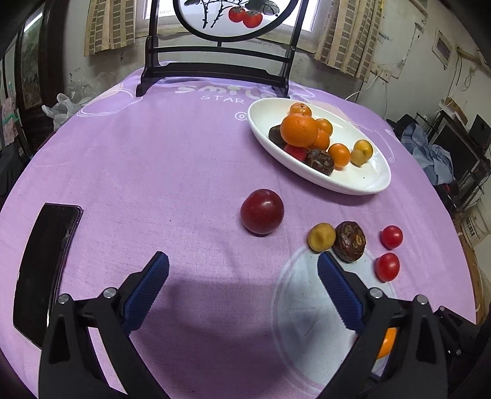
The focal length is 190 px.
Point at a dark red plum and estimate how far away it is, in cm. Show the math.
Location: (261, 211)
Endpoints: (247, 230), (277, 194)
Size in the image = √((277 - 247)² + (230 - 194)²) = 47 px
Real size ≈ 4.0 cm
Distance = focal length × real size / size in the image = 190 × 4.0 / 47 = 16.2 cm
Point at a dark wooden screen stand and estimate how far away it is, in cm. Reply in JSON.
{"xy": [214, 74], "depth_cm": 38.1}
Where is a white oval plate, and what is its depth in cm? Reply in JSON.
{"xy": [365, 180], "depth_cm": 24.6}
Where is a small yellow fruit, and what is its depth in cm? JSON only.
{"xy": [321, 237], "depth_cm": 15.6}
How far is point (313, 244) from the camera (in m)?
0.161
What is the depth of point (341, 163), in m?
0.236
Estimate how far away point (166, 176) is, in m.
0.193
